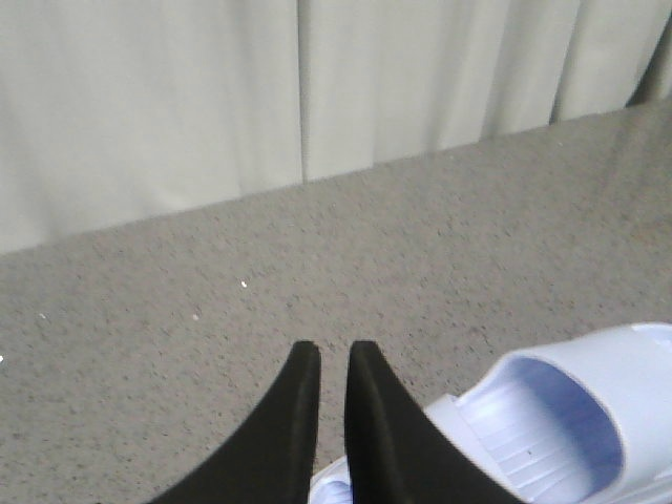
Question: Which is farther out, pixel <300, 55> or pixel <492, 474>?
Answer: pixel <300, 55>

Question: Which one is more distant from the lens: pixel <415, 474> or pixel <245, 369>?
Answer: pixel <245, 369>

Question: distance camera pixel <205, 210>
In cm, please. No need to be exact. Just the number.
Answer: 52

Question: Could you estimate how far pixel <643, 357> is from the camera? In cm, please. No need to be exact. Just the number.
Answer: 31

